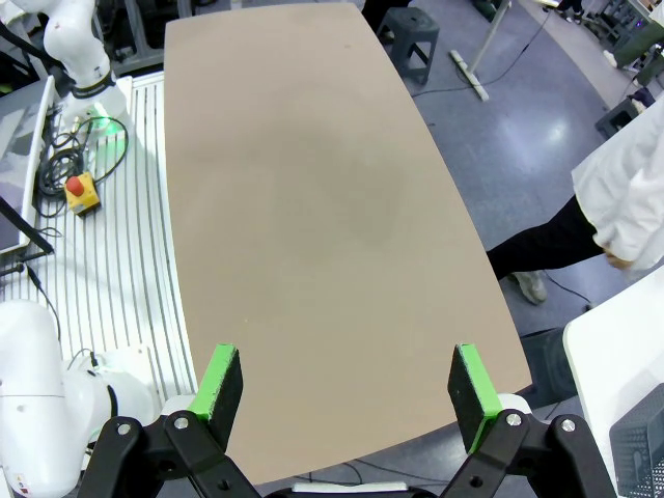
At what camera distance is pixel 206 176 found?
717 millimetres

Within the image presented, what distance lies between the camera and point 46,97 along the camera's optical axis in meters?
0.822

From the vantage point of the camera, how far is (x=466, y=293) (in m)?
0.706

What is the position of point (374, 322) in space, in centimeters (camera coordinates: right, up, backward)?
(7.1, -11.3, -65.6)

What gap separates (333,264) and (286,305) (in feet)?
0.378

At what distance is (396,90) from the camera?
88.4 centimetres

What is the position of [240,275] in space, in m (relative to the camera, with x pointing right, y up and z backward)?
(-0.165, -0.031, -0.653)

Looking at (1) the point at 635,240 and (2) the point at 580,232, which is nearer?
(1) the point at 635,240

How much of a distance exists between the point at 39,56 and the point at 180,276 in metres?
1.970

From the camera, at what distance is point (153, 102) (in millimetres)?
943

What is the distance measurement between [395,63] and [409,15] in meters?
0.314

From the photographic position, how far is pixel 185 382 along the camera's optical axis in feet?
2.285

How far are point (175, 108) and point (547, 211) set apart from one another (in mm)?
2004

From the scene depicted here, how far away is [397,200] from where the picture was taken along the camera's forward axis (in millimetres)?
758

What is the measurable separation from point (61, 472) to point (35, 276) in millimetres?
633

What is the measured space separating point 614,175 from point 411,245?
2.105 feet

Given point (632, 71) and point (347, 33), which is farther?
point (632, 71)

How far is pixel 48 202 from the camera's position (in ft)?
2.569

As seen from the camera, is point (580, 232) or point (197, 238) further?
point (580, 232)

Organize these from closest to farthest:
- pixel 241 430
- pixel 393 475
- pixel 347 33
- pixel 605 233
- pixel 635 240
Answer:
1. pixel 241 430
2. pixel 635 240
3. pixel 605 233
4. pixel 347 33
5. pixel 393 475

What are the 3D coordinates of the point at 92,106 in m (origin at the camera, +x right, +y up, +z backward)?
(-0.639, 0.402, -0.801)

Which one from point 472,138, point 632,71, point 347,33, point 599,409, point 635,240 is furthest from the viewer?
point 632,71

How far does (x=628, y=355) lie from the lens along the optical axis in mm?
711
